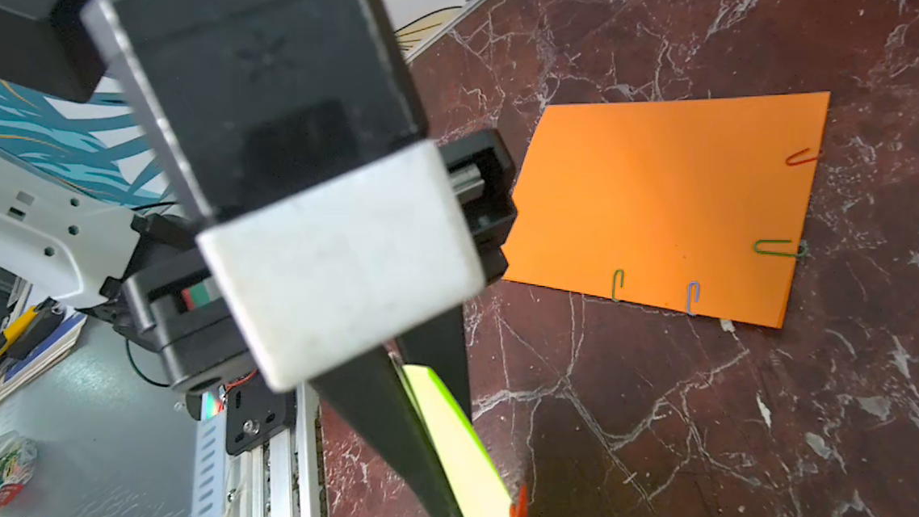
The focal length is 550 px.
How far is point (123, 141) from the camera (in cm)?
67.4
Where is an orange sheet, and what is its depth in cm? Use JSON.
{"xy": [656, 191], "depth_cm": 37.2}
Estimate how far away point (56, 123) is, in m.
0.635
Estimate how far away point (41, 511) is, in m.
0.568
